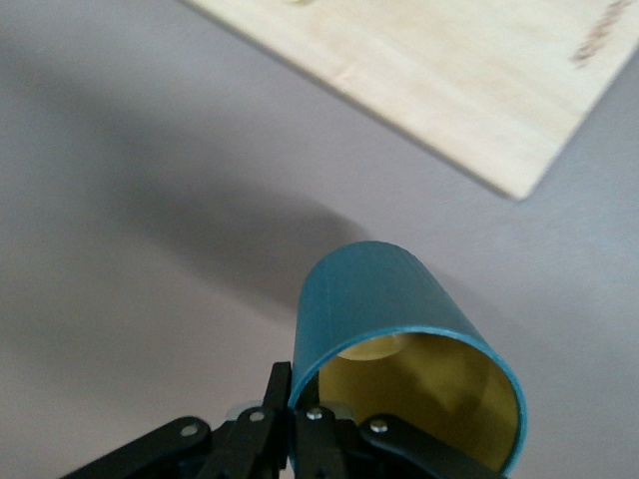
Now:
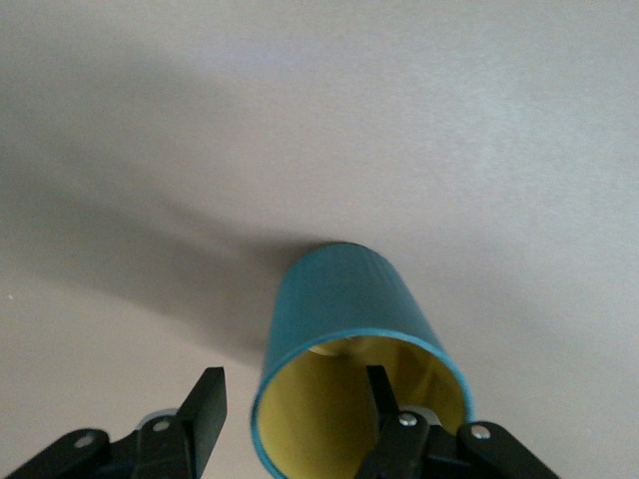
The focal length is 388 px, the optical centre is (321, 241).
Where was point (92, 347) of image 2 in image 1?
[22, 402]
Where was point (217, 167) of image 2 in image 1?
[98, 292]
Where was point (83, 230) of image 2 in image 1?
[20, 325]
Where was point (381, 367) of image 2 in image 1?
on the gripper
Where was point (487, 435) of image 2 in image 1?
on the gripper
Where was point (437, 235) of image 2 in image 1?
[240, 344]
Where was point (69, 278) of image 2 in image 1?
[10, 355]
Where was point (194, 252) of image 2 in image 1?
[86, 344]
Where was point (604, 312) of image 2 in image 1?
hidden
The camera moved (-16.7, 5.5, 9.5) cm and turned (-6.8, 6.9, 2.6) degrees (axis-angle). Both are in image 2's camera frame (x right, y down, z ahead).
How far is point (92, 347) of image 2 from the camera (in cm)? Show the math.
Match in image 1: (22, 402)
Lens distortion: small
Without the rotation = (22, 402) rotated by (6.8, -6.9, -2.6) degrees = (-36, 379)
Parallax in x = -36 − 92 = -128 px
Pixels from centre = -36 − 321 = -357 px
Depth = (focal length × move right − pixels from centre × move ahead) / parallax = (388 × (-16.7) − (-357) × 9.5) / (-128) = (-6479.6 − (-3391.5)) / (-128) = -3088.1 / (-128) = 24.1 cm
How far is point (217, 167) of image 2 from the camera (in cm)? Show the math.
Match in image 1: (98, 292)
Lens distortion: small
Without the rotation = (98, 292) rotated by (6.8, -6.9, -2.6) degrees = (35, 260)
Parallax in x = 35 − 217 = -182 px
Pixels from centre = 35 − 321 = -286 px
Depth = (focal length × move right − pixels from centre × move ahead) / parallax = (388 × (-16.7) − (-286) × 9.5) / (-182) = (-6479.6 − (-2717)) / (-182) = -3762.6 / (-182) = 20.7 cm
